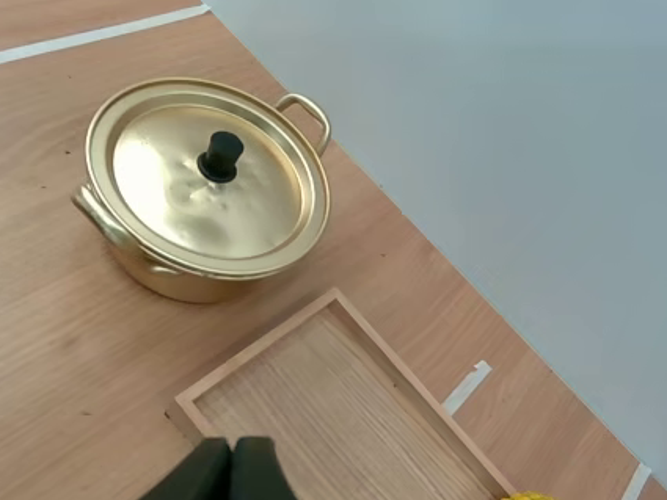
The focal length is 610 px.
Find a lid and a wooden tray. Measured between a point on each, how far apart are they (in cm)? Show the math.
Lid: pixel (209, 176), depth ~ 40.3 cm
Wooden tray: pixel (397, 486), depth ~ 42.0 cm
Gap in the image plane ~ 24.7 cm
Depth gap = 42.0 - 40.3 = 1.7 cm
Distance = sqrt(gap in the image plane**2 + depth gap**2) = sqrt(24.7**2 + 1.7**2) = 24.8 cm
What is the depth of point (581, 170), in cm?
45.3
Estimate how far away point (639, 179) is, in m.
0.429
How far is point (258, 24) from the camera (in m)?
0.593
